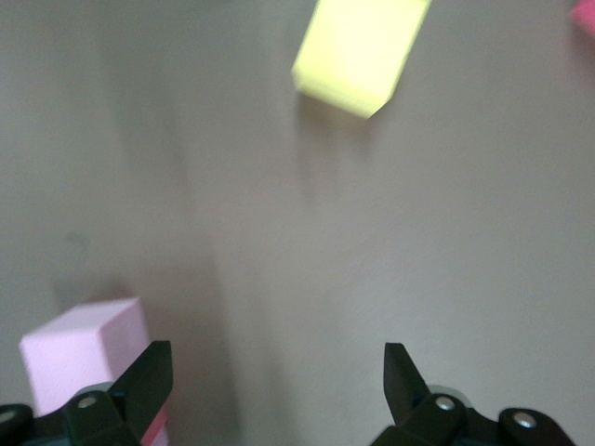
**Seen from the camera, which is farther off, the surface at (391, 386) or the surface at (133, 49)?**
the surface at (133, 49)

**Is the surface at (524, 113) at less than 49 centimetres from the camera?**
yes

**Quick one: depth of the surface at (48, 357) (cm)?**
25.1 centimetres

**Say the depth of the surface at (563, 260). In cm, please.**
28.9 centimetres

